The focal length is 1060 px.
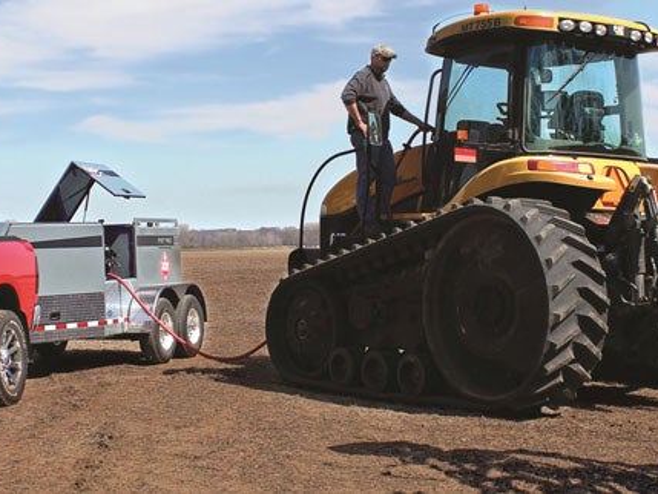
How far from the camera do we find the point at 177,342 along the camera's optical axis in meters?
14.7

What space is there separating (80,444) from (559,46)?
5471 mm

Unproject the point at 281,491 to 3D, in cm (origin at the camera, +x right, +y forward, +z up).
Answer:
(-29, 643, -148)

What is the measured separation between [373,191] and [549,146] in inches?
86.0

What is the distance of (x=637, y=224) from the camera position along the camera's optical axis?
28.7ft

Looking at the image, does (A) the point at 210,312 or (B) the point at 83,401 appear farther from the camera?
(A) the point at 210,312

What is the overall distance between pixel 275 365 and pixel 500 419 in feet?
11.8

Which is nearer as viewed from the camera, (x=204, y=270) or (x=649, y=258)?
(x=649, y=258)

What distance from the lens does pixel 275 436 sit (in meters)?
8.15

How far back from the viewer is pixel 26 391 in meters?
11.1

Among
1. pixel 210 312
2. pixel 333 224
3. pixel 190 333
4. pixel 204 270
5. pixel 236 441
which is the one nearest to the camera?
pixel 236 441

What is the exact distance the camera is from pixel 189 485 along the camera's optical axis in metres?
6.61

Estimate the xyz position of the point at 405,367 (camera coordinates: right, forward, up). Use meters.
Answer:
(0.73, 10.17, -1.15)

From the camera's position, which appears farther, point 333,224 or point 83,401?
point 333,224

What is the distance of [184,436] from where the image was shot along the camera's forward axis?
8244mm

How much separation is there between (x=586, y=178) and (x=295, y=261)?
4.23m

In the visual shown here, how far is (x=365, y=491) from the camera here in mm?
6312

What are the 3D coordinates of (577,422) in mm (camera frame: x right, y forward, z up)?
(2001, 8574, -1415)

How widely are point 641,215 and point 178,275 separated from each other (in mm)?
7759

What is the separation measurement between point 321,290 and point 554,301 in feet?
11.3

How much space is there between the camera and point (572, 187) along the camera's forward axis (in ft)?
30.9

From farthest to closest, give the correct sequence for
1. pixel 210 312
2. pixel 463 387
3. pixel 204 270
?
1. pixel 204 270
2. pixel 210 312
3. pixel 463 387

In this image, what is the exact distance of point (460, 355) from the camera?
32.0 feet
